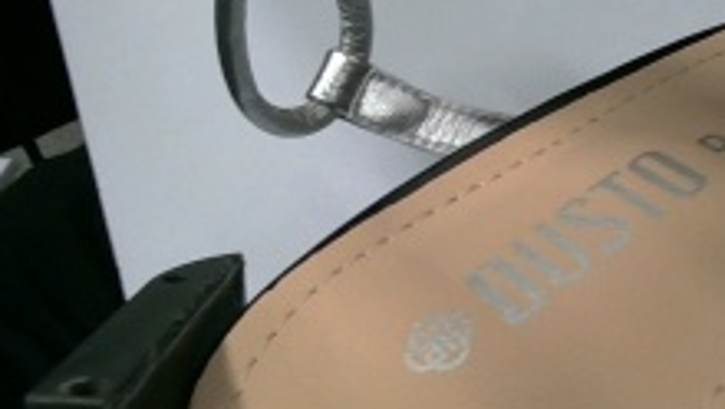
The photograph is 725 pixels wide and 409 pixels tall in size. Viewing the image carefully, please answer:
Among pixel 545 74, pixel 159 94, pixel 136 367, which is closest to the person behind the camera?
pixel 136 367

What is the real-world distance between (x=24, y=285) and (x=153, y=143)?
16.9 centimetres

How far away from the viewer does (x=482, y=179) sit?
7.7 centimetres

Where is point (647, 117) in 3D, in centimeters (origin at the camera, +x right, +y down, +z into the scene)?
(3.6, -1.1, 8.9)

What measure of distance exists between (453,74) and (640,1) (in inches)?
1.84

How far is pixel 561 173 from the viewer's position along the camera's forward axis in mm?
86

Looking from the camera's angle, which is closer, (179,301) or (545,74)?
(179,301)

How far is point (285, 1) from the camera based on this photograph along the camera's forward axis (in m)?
0.232

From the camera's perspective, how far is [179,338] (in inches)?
2.99

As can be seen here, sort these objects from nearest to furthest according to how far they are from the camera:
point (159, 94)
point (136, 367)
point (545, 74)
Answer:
1. point (136, 367)
2. point (545, 74)
3. point (159, 94)

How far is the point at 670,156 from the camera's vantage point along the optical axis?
84 millimetres

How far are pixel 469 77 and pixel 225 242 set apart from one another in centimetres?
7.0

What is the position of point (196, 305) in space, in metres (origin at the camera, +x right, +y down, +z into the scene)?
(-0.018, 0.011, 0.082)

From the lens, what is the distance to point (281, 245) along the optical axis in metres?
0.164

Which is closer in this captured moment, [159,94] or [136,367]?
[136,367]

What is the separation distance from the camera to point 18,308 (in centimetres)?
33.7

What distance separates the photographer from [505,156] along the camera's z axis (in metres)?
0.078

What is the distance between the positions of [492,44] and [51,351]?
0.242m

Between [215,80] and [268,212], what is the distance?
0.214 ft

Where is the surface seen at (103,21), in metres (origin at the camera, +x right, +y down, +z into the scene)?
(-0.096, -0.069, 0.285)

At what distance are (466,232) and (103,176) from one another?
16.6cm

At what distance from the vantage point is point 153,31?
0.261 meters
